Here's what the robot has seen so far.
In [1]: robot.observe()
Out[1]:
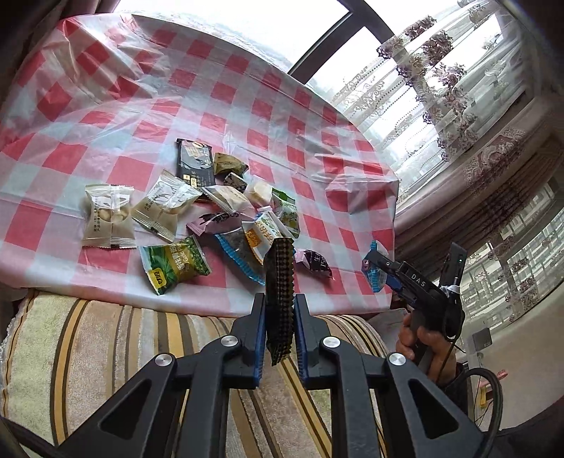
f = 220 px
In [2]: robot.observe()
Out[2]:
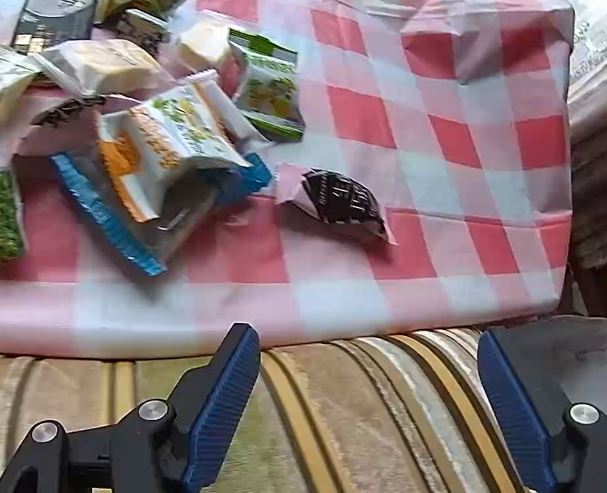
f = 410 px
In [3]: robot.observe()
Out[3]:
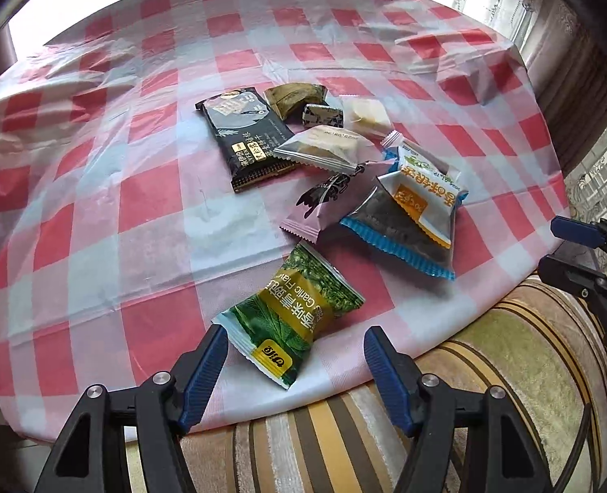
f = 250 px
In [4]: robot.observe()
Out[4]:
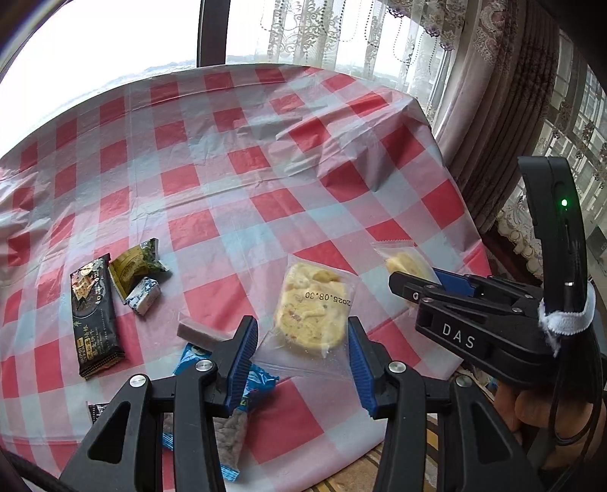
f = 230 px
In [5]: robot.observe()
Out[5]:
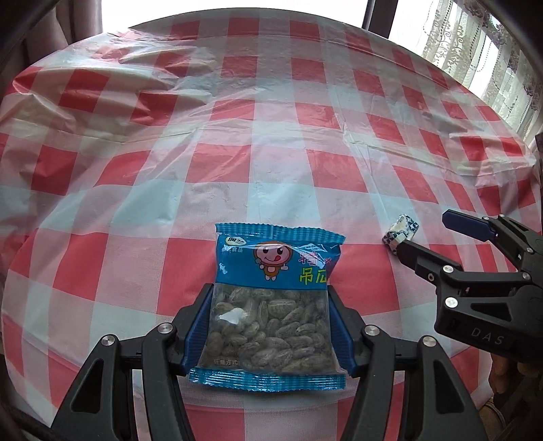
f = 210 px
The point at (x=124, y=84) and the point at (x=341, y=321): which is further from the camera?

point at (x=124, y=84)

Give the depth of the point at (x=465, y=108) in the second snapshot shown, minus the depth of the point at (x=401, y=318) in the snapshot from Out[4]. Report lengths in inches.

6.7

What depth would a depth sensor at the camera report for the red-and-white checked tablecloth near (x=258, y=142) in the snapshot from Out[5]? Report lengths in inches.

8.0

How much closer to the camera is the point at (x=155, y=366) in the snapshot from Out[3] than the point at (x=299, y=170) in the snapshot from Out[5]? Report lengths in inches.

2.8

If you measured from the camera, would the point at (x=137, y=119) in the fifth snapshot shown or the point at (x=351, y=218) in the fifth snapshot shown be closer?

point at (x=351, y=218) in the fifth snapshot shown

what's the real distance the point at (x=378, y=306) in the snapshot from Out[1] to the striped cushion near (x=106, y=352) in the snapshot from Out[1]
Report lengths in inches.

18.2

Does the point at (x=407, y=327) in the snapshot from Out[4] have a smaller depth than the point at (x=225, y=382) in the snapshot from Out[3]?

No.

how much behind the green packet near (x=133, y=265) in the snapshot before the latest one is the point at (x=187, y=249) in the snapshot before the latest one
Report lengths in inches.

1.9

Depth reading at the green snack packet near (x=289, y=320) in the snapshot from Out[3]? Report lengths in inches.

4.9

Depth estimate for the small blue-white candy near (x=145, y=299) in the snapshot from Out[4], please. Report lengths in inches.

7.0

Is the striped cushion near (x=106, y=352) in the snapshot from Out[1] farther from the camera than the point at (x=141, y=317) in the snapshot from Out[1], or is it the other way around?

point at (x=141, y=317) in the snapshot from Out[1]

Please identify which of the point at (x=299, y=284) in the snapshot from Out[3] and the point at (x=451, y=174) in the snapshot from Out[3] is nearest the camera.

point at (x=299, y=284) in the snapshot from Out[3]

